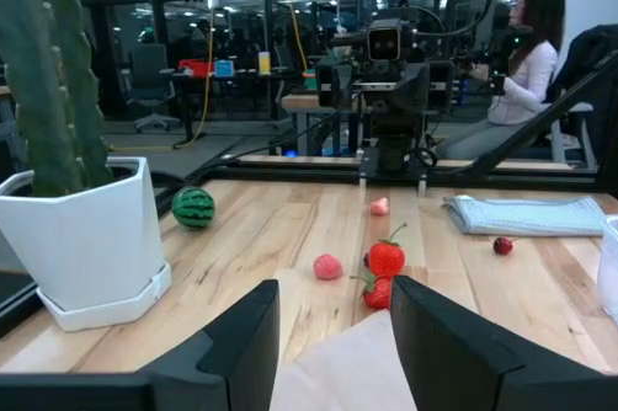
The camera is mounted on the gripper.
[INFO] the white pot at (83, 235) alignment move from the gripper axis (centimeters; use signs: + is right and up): (-19.6, -7.1)
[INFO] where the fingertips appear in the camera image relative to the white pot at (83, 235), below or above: below
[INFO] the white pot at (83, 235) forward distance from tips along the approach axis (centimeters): 22.3
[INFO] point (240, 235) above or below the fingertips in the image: above
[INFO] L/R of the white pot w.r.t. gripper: left
